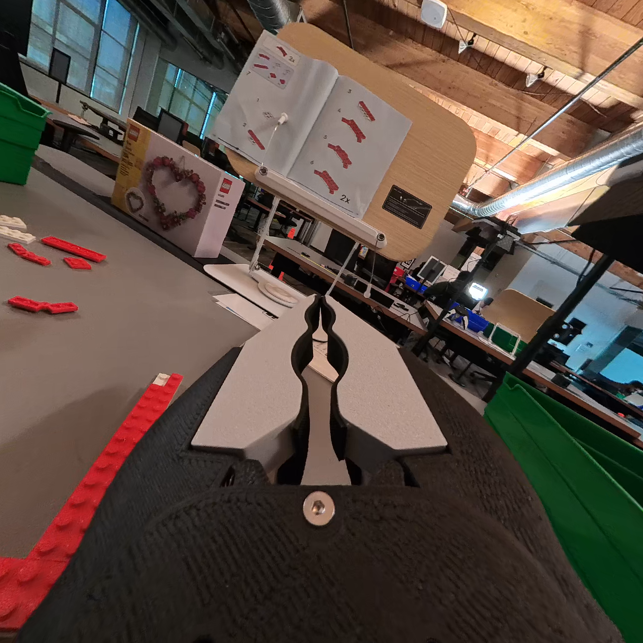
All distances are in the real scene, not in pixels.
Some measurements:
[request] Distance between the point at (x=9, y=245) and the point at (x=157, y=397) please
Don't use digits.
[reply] twenty-one centimetres
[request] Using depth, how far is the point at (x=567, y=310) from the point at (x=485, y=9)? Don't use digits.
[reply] three hundred fifty-two centimetres
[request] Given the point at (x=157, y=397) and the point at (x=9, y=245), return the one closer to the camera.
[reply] the point at (x=157, y=397)
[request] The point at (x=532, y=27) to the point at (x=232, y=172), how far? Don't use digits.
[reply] three hundred sixty-nine centimetres
